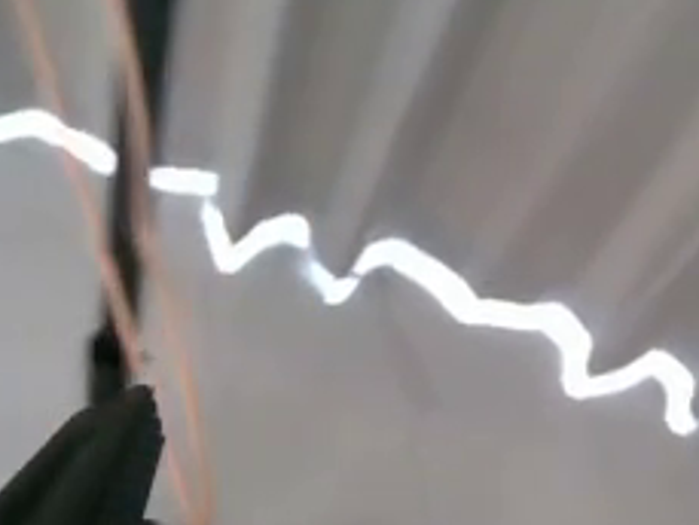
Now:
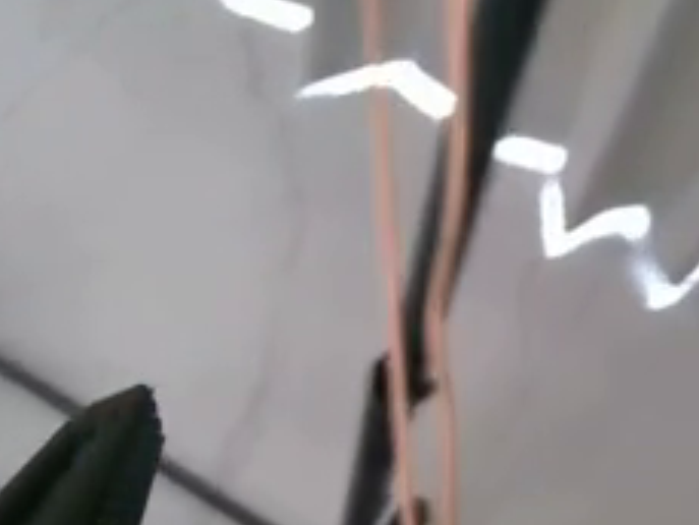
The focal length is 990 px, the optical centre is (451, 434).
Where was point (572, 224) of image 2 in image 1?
[236, 239]
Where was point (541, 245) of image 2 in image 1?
[214, 263]
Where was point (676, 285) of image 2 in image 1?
[342, 279]
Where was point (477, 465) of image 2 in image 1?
[195, 477]
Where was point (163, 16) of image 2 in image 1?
out of view
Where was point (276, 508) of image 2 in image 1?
out of view
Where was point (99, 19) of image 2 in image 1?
out of view
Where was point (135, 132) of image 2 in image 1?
out of view
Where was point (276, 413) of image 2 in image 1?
out of view
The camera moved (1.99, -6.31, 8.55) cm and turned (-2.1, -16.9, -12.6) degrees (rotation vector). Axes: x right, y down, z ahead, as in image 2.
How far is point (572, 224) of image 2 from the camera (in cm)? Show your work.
Match in image 1: (236, 239)
Lens distortion: small
Corrected for the turn = (236, 239) rotated by (2.1, 16.9, 12.6) degrees = (580, 194)
Disparity in y = 194 - 224 = -30 px
Pixels from centre = 194 - 434 = -240 px
Depth = (focal length * move down - pixels from centre * move ahead) / disparity = (990 * (-6.31) - (-240) * 8.55) / (-30) = (-6246.9 - (-2052)) / (-30) = -4194.9 / (-30) = 139.8 cm
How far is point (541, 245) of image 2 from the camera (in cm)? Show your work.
Match in image 1: (214, 263)
Lens distortion: small
Corrected for the turn = (214, 263) rotated by (2.1, 16.9, 12.6) degrees = (554, 214)
Disparity in y = 214 - 245 = -31 px
Pixels from centre = 214 - 434 = -220 px
Depth = (focal length * move down - pixels from centre * move ahead) / disparity = (990 * (-6.31) - (-220) * 8.55) / (-31) = (-6246.9 - (-1881)) / (-31) = -4365.9 / (-31) = 140.8 cm
